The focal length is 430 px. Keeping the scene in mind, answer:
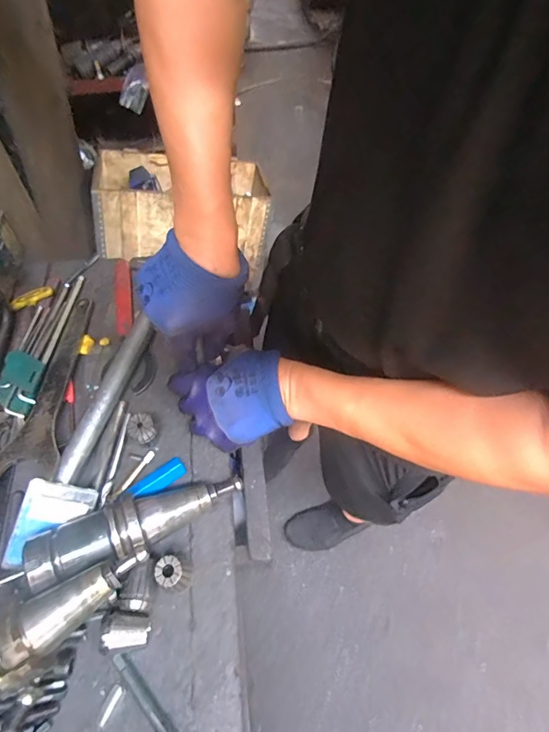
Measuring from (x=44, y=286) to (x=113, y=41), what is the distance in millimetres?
938

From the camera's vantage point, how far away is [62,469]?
0.433 m

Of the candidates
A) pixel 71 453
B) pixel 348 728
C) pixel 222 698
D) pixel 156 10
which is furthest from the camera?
pixel 348 728

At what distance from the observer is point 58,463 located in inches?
17.04

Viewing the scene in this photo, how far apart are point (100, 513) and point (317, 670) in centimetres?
91.9

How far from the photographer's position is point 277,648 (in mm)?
1076

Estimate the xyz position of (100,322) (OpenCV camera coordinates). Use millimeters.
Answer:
(-225, -58, 542)

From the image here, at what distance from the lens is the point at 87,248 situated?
1242mm

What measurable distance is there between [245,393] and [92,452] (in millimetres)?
173

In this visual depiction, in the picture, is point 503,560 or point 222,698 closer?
point 222,698

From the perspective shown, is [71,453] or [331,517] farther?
[331,517]

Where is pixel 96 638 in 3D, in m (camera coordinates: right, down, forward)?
(-0.159, 0.238, 0.393)

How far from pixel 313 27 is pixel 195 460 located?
8.589ft

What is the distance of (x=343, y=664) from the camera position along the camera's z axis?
1.087 metres

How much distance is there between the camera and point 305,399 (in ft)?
1.406

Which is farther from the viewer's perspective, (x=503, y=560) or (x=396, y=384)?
(x=503, y=560)

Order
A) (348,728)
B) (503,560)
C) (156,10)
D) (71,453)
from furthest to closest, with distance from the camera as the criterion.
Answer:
(503,560) > (348,728) > (71,453) > (156,10)

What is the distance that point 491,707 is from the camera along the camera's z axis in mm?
1070

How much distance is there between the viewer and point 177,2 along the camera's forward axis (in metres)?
0.269

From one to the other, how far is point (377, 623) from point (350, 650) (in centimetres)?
9.2

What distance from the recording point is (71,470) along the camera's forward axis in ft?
1.431

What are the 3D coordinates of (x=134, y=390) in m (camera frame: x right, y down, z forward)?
(-0.165, 0.028, 0.501)

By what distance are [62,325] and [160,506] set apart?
0.269 m
